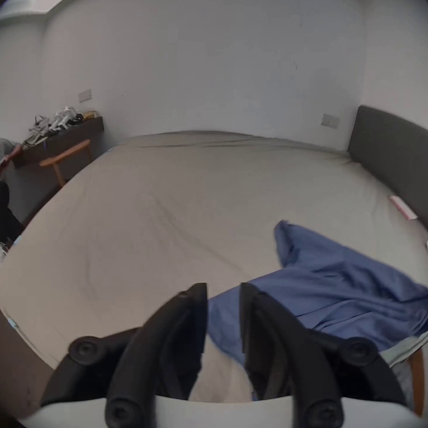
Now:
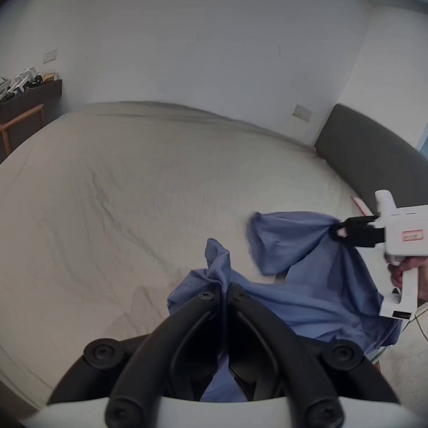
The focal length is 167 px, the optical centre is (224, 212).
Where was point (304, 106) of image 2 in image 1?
[330, 114]
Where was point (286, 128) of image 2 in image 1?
[318, 138]
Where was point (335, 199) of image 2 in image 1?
[371, 200]
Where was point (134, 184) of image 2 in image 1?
[194, 205]
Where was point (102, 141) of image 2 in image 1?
[156, 171]
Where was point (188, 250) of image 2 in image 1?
[246, 254]
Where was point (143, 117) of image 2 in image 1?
[187, 146]
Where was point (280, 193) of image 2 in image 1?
[318, 201]
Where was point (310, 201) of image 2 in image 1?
[347, 205]
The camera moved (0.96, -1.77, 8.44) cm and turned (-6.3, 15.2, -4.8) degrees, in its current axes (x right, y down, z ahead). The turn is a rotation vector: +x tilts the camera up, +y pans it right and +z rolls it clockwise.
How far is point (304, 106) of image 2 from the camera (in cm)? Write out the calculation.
Match in image 1: (330, 114)
Lens distortion: too large to triangulate
Estimated depth: about 107.7 cm
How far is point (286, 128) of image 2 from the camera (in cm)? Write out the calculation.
Match in image 1: (318, 138)
Lens distortion: too large to triangulate
Estimated depth: about 121.9 cm
